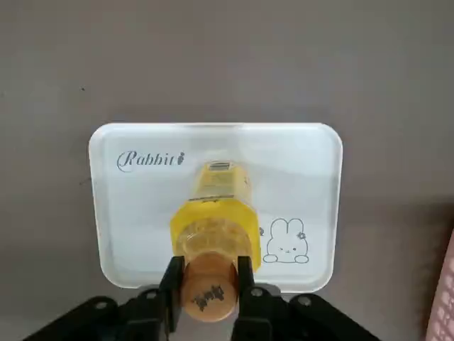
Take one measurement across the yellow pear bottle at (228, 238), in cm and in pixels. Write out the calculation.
Physical size ≈ 5.8 cm
Endpoints: (173, 247), (259, 234)
Size in the image = √((259 − 173)² + (247 − 234)²) = 87 px
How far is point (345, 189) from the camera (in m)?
0.339
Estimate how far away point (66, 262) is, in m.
0.378
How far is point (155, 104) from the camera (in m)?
0.330
